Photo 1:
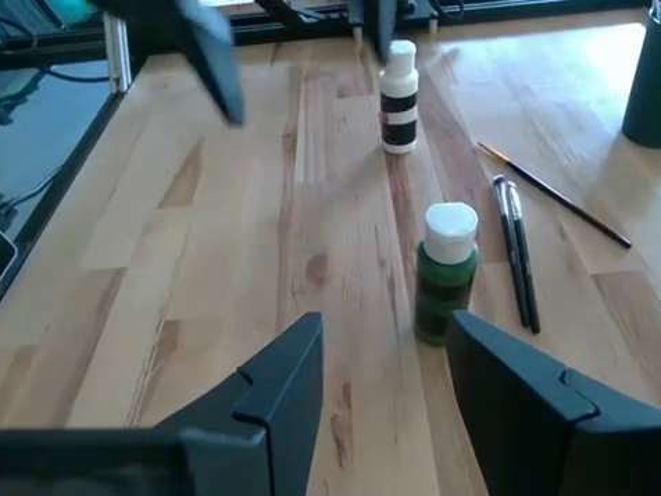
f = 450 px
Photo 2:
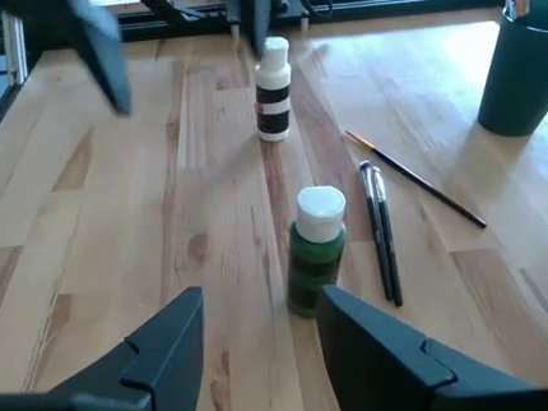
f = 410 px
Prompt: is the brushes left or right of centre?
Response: Right.

